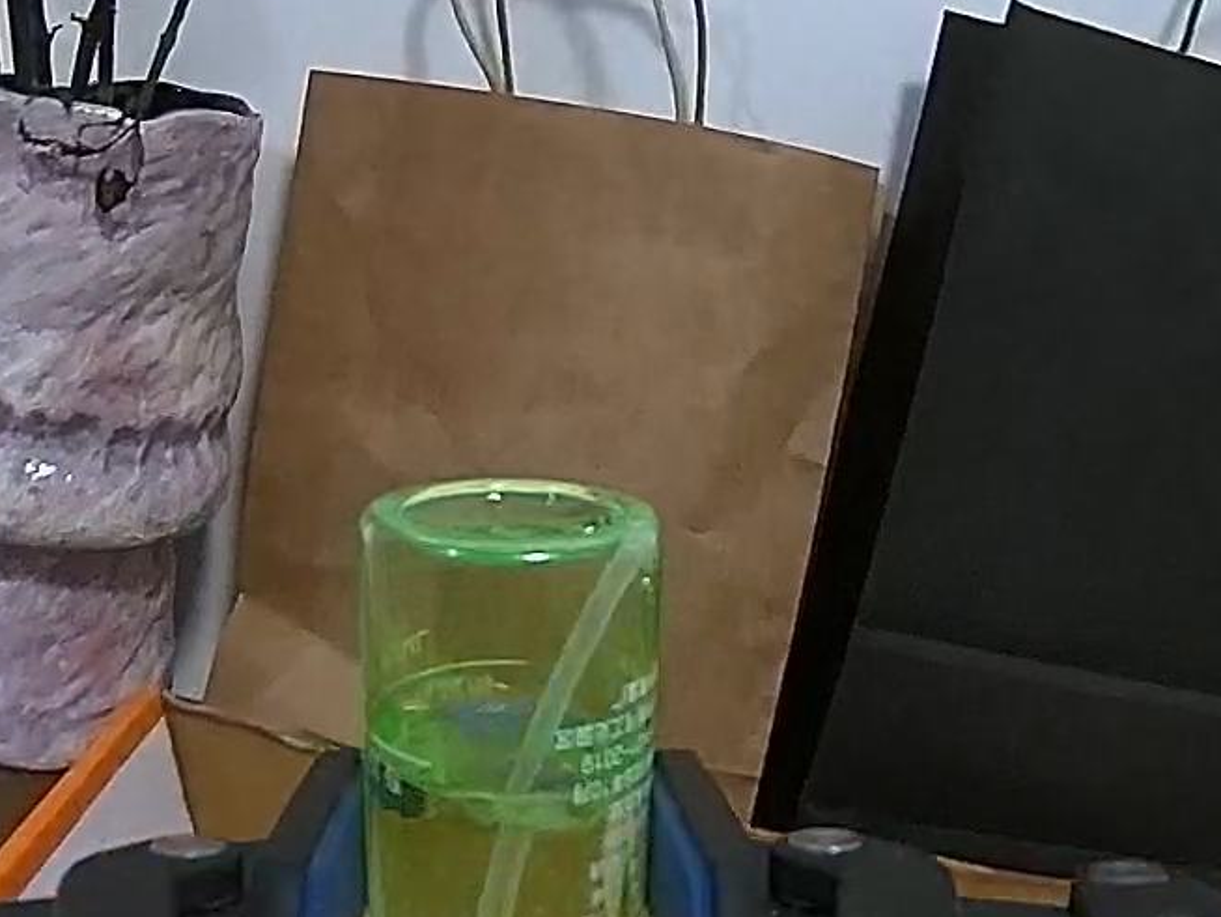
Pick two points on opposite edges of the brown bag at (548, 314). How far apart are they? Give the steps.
Actual size ≈ 20.5 cm
Edges: (276, 266), (844, 366)
Size in pixels = √((844 - 276)² + (366 - 266)²) = 577 px
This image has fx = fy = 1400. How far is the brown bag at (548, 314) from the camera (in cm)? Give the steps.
Depth = focal length × actual size / size in pixels = 1400 × 20.5 / 577 = 49.7 cm
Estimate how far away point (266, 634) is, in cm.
51.4
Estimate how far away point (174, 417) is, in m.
0.456
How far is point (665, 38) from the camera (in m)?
0.502
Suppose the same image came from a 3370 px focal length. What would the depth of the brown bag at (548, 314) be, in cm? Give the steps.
Depth = focal length × actual size / size in pixels = 3370 × 20.5 / 577 = 119.7 cm
